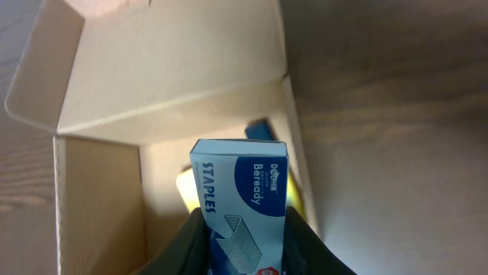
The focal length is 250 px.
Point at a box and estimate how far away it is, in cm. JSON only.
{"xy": [239, 166], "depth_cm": 7.3}
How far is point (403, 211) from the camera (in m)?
0.214
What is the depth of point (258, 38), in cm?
17.2
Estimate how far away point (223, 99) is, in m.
0.183
